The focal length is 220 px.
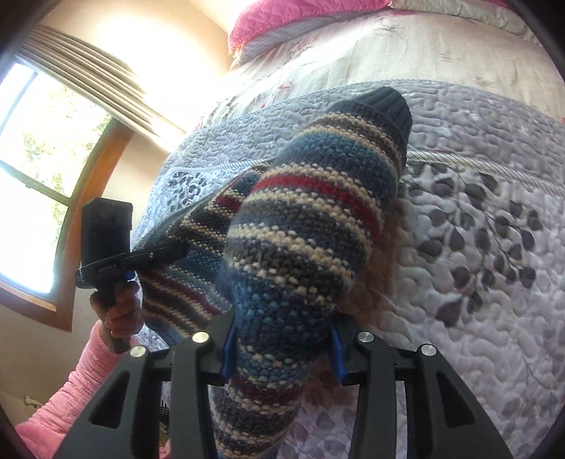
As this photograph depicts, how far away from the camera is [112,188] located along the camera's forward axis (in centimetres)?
102.0

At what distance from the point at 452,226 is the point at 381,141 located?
0.401ft

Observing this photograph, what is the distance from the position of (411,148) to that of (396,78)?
0.559ft

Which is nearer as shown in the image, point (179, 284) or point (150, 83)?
point (179, 284)

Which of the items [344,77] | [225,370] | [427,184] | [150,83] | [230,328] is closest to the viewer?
[225,370]

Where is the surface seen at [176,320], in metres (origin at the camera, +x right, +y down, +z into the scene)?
(-0.100, 0.074, 0.177)

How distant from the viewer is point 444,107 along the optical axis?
18.4cm

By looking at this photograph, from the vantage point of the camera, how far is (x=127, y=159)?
1.043m

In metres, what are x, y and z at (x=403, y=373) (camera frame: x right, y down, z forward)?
(0.047, 0.051, 0.063)

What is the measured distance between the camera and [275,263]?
8.1 cm

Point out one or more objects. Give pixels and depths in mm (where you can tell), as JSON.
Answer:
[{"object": "dark blue cuff", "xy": [385, 109]}, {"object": "sleeve", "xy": [318, 212], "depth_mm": 84}, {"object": "window", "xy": [32, 177]}]

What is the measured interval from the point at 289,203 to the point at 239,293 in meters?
0.042

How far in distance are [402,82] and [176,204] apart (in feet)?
1.872

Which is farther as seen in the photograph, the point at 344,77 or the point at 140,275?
the point at 344,77

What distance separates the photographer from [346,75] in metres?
0.312

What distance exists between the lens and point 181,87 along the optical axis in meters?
1.135

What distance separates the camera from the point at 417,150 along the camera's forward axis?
0.625 feet

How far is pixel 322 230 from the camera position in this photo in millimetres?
83
